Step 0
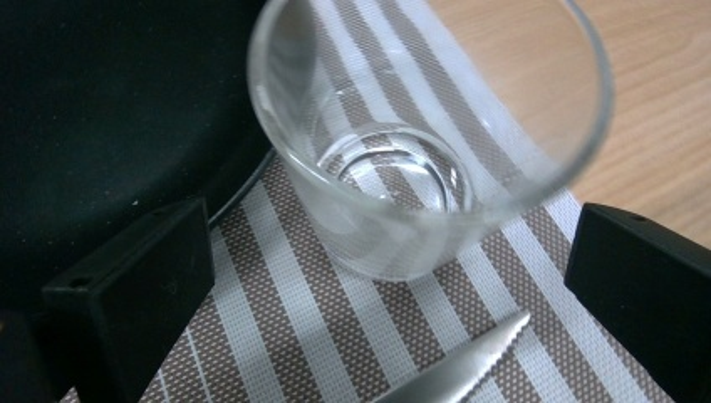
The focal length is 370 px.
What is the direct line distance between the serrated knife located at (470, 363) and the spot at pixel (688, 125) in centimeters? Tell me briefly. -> Straight line: 15.6 centimetres.
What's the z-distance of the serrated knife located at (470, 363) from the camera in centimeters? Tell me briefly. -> 12.8 centimetres from the camera.
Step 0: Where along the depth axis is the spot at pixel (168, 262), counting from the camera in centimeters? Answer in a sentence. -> It's roughly 6.9 centimetres from the lens.
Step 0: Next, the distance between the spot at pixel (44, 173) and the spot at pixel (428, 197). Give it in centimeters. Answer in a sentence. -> My estimate is 15.5 centimetres.
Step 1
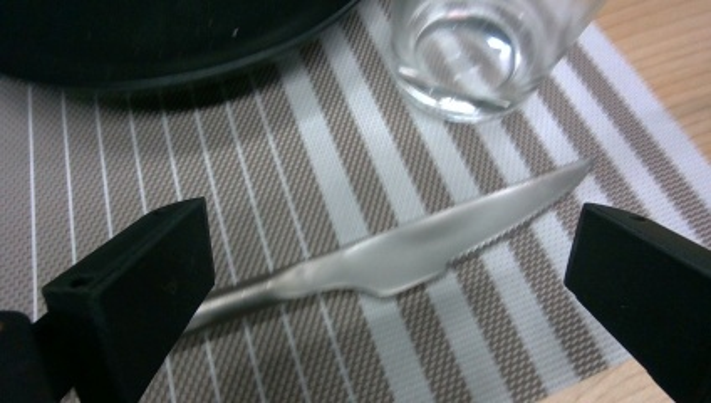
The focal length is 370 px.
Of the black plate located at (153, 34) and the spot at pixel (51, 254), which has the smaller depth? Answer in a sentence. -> The spot at pixel (51, 254) is closest.
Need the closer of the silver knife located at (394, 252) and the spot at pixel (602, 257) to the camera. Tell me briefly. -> Should be the spot at pixel (602, 257).
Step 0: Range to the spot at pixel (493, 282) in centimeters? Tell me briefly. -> Somewhere near 14.1 centimetres.
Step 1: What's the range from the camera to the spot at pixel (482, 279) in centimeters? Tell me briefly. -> About 12.6 centimetres.
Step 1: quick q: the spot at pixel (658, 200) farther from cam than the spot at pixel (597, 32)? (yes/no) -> No.
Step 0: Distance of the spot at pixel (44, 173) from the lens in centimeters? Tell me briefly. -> Estimated at 14.3 centimetres.
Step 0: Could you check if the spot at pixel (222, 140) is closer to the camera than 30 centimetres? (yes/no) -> Yes.
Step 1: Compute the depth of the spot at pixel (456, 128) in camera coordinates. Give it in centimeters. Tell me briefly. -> 14.9 centimetres from the camera.
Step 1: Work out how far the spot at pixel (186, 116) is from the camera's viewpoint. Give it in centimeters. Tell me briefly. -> Roughly 14.8 centimetres.
